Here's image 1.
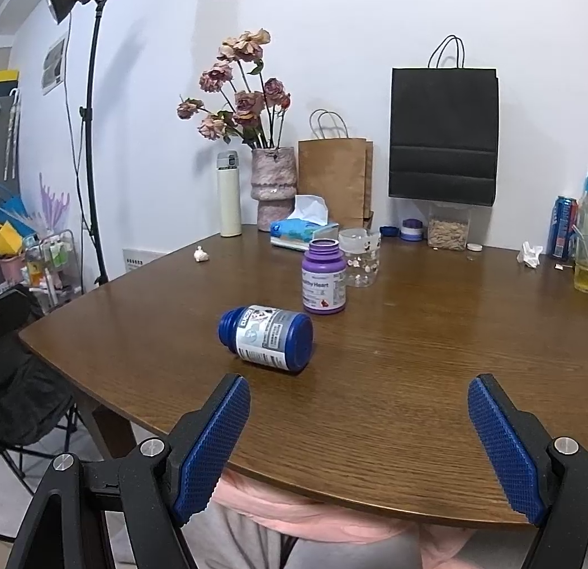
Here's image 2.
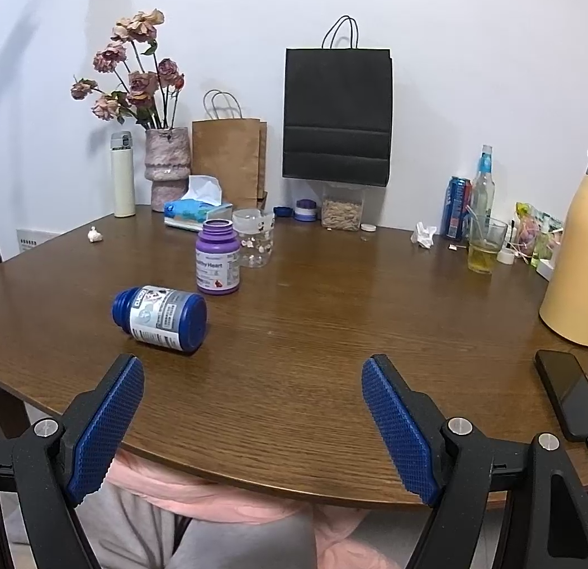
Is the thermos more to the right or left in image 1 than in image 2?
right

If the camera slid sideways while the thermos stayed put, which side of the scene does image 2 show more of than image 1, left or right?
right

